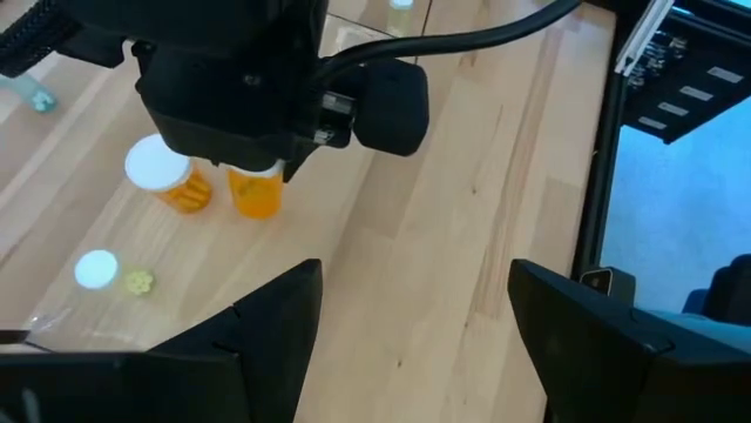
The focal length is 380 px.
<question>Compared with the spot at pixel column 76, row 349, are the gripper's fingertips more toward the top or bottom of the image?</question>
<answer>The gripper's fingertips are closer to the top edge than the spot at pixel column 76, row 349.</answer>
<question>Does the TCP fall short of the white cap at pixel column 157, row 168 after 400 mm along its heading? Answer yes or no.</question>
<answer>No</answer>
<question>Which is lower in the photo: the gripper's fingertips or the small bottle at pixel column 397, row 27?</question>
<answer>The gripper's fingertips are lower in the photo.</answer>
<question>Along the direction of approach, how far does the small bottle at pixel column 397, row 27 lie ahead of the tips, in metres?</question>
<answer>Roughly 0.395 m ahead of the tips.</answer>
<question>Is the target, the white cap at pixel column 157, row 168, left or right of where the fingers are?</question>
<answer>Left!</answer>
